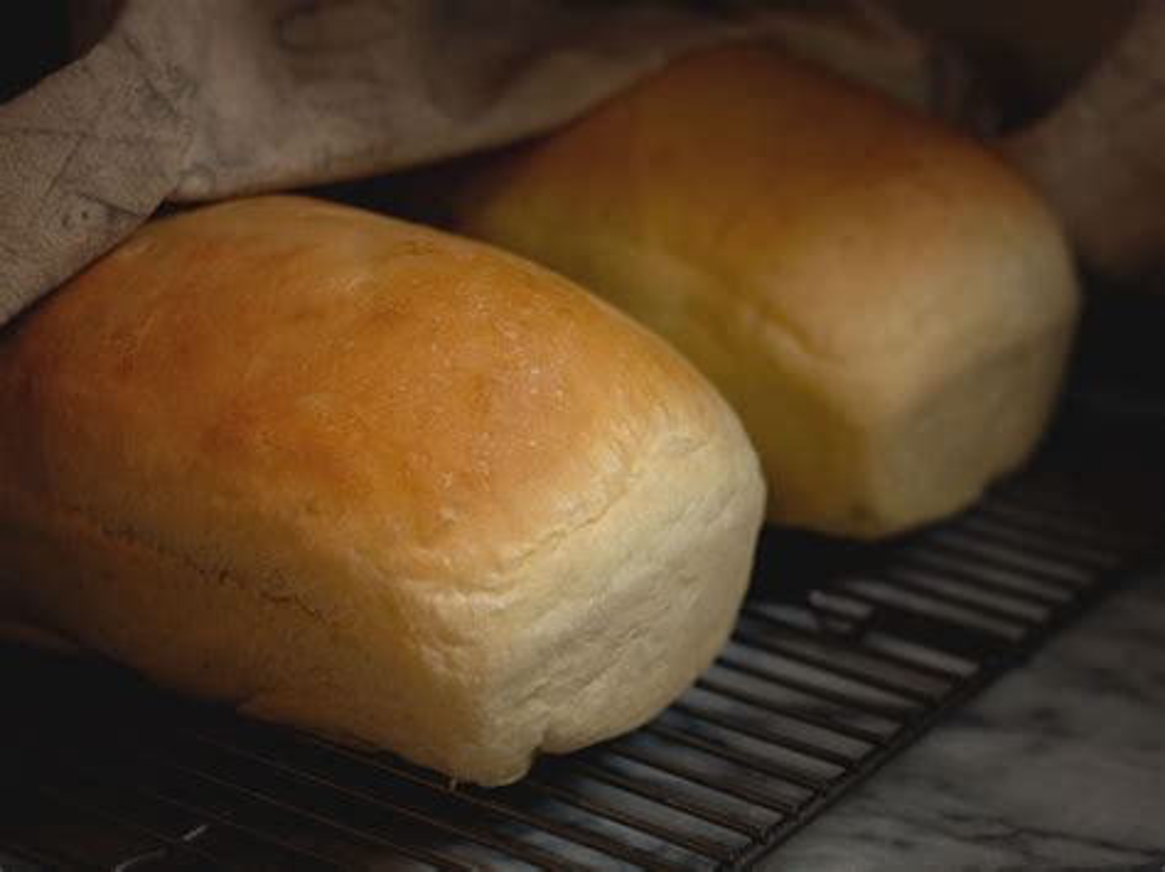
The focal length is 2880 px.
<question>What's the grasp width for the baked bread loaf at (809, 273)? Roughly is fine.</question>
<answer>107 mm</answer>
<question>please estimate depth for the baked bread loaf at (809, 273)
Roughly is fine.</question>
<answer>879 mm</answer>
